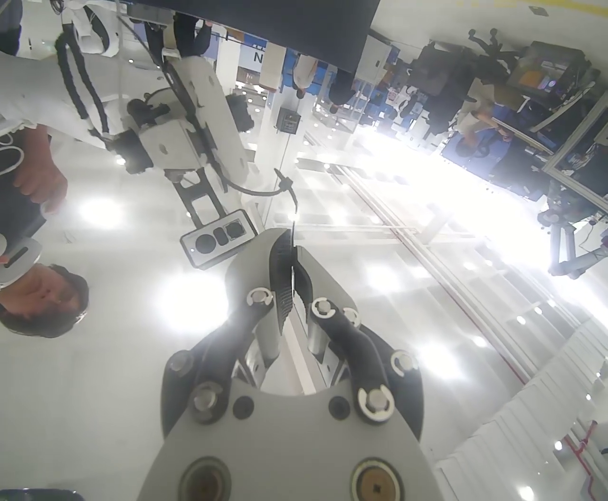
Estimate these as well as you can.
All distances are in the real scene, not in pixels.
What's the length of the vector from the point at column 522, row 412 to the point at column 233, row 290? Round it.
16 ft.
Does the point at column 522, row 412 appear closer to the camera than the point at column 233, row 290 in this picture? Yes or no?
No.
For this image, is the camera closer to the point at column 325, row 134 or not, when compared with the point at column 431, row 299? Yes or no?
No.
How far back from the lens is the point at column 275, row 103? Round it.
20 ft.
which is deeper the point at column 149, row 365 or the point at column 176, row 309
The point at column 176, row 309.
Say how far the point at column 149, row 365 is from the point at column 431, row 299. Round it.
18 ft.
